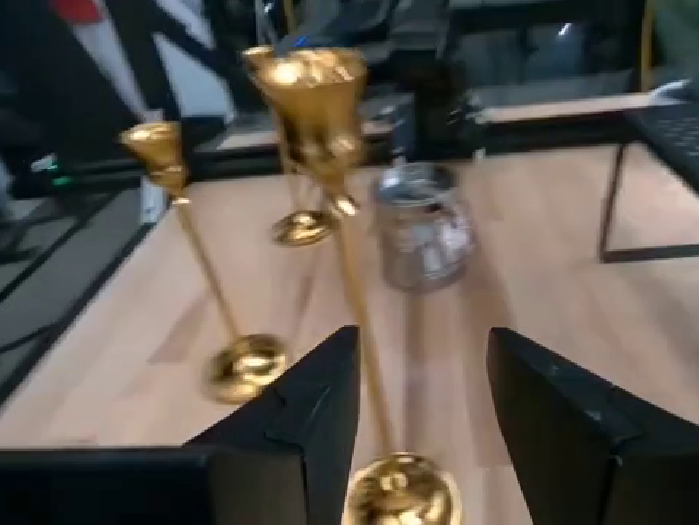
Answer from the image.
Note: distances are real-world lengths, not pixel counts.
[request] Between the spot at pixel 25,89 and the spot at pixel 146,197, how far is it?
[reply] About 26.7 cm
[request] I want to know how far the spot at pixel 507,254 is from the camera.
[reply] About 44.8 cm
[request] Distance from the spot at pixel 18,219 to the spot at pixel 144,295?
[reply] About 284.0 cm
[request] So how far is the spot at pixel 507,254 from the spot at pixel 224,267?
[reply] About 29.1 cm
